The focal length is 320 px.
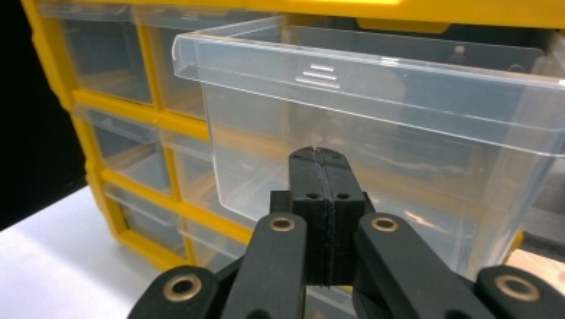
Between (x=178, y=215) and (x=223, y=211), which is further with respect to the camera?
(x=178, y=215)

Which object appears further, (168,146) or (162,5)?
(168,146)

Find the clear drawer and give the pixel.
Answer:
(387, 126)

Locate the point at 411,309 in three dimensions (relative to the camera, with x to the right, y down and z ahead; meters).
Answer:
(0.021, 0.025, 0.052)

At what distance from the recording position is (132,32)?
9.45 inches

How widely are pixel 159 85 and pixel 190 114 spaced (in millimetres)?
33

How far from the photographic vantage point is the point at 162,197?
1.041 feet

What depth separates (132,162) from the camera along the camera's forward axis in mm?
322

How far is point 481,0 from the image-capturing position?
0.114 m

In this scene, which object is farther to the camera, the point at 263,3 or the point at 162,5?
the point at 162,5

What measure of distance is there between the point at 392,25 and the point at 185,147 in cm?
17.9

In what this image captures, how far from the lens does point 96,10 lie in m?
0.231

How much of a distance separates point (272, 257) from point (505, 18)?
12.1 centimetres

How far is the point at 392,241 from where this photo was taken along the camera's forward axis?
68 millimetres

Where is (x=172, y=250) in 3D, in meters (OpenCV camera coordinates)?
(-0.130, 0.107, 0.374)

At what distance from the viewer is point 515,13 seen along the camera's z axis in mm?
111

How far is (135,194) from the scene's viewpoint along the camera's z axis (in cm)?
33.7

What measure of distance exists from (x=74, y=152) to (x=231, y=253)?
4.468 ft
